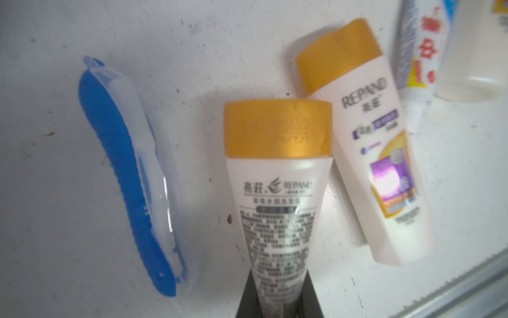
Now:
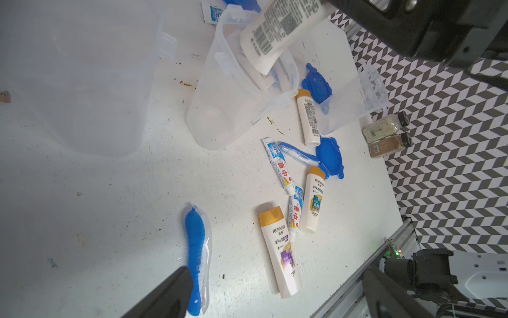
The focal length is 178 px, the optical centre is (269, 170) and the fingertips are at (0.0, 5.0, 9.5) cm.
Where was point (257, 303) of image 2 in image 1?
[316, 264]
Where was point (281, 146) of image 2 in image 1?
out of view
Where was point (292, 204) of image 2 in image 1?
[414, 16]
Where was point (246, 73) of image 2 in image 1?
out of view
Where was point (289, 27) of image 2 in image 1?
out of view
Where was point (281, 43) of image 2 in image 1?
out of view
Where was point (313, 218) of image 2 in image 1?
[500, 39]
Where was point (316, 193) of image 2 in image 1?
out of view
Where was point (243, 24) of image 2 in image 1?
out of view
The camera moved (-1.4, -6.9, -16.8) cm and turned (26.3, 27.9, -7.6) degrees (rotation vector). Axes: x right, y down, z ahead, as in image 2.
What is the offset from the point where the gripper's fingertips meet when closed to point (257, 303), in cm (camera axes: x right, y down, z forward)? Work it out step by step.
Same point in image 1: (316, 264)
Lens distortion: small
Corrected for the turn = (316, 264) rotated by (-26.3, -27.9, 7.6) degrees = (200, 421)
Disparity in y = 421 − 303 = 118 px
Pixels from centre = 421 − 170 = 251 px
Depth = (focal length × move down − pixels from centre × move ahead) ÷ disparity = (178 × (-6.9) − 251 × (-16.8)) ÷ 118 = (-1228.2 − (-4216.8)) ÷ 118 = 2988.6 ÷ 118 = 25.3 cm
Right of the camera ≈ -1.8 cm
Down from the camera ≈ 17.6 cm
From the fingertips = (right, down, depth) − fingertips = (-1.8, 17.6, 25.3) − (0.0, 5.0, 9.5) = (-1.8, 12.6, 15.8) cm
Between the fingers? no
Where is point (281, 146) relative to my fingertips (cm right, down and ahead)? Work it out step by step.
Same point in image 1: out of view, so can't triangulate
Depth by eye ≈ 33.3 cm
Right of the camera ≈ 2.2 cm
Down from the camera ≈ -4.2 cm
From the fingertips = (right, down, depth) − fingertips = (2.2, -4.2, 33.3) − (0.0, 5.0, 9.5) = (2.2, -9.2, 23.8) cm
Between the fingers? no
